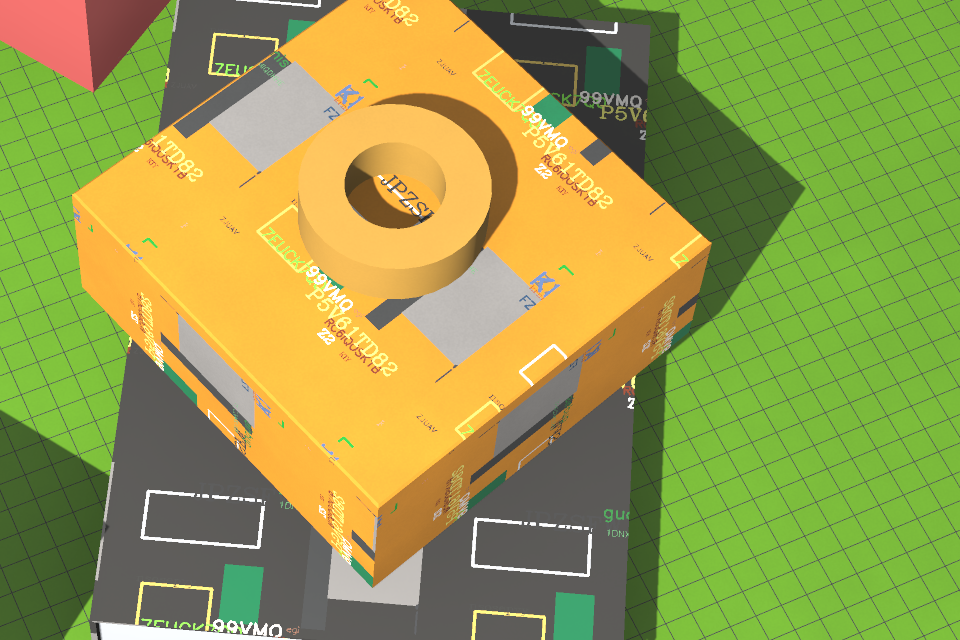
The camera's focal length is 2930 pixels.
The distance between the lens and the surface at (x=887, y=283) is 104.0 cm.
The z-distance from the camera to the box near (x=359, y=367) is 90.9 cm.
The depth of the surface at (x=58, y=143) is 104.7 cm.
